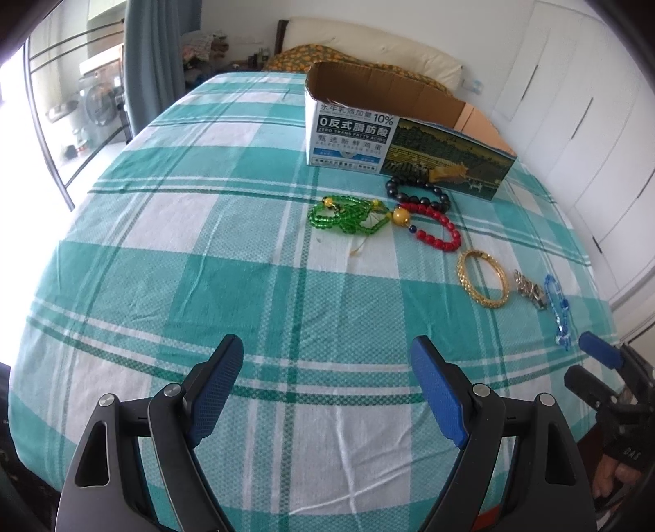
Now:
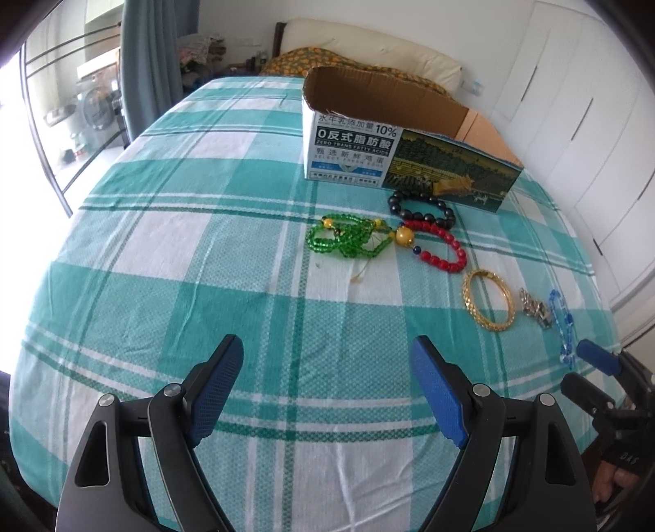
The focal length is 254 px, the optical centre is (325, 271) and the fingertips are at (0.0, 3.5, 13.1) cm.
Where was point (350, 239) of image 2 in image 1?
[349, 216]
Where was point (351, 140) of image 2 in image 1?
[351, 128]
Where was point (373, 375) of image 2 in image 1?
[371, 341]
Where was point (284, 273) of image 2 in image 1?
[287, 246]
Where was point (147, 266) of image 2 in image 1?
[157, 240]
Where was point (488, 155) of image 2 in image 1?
[481, 143]
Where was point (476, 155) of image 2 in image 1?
[470, 143]
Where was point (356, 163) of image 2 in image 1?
[356, 150]
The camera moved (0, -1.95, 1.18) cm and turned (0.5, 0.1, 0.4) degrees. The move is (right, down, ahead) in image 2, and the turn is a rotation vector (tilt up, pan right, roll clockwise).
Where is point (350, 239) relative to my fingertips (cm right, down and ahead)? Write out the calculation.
In image 1: (349, 216)
Lens distortion: small
With the camera's turn undone = (349, 216) rotated by (-0.5, -0.1, -0.4) degrees = (348, 218)
Disparity in y = 218 - 239 = -21 px
Pixels from centre = 218 - 271 = -53 px
Depth = (focal length * move down - pixels from centre * move ahead) / disparity = (254 * (-1.95) - (-53) * 1.18) / (-21) = (-495.3 - (-62.54)) / (-21) = -432.76 / (-21) = 20.6 cm
Right of the camera = (x - centre x) * depth / focal length = (350 - 325) * 20.6 / 254 = 2.0 cm
Down from the camera = (y - centre y) * depth / focal length = (239 - 271) * 20.6 / 254 = -2.6 cm
Offset = (right, down, depth) - fingertips = (2.0, -2.6, 20.6) - (0.0, 3.5, 13.1) = (2.0, -6.1, 7.5) cm
Between the fingers? no
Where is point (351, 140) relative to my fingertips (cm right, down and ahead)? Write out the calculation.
In image 1: (351, 128)
Lens distortion: too large to triangulate
Estimated depth ≈ 22.2 cm
Right of the camera ≈ 2.5 cm
Down from the camera ≈ -12.7 cm
Offset = (right, down, depth) - fingertips = (2.5, -12.7, 22.2) - (0.0, 3.5, 13.1) = (2.5, -16.2, 9.1) cm
Between the fingers? no
